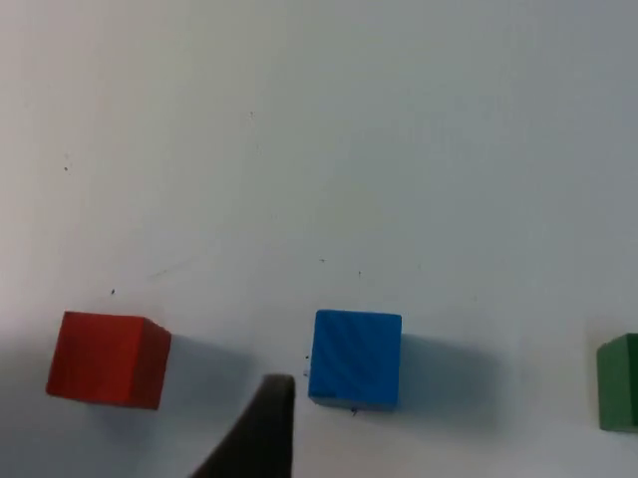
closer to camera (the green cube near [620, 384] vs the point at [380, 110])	the green cube near [620, 384]
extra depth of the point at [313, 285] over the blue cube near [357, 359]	0.071m
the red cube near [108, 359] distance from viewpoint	0.349m
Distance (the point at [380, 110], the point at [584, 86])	0.145m
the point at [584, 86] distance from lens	0.436m
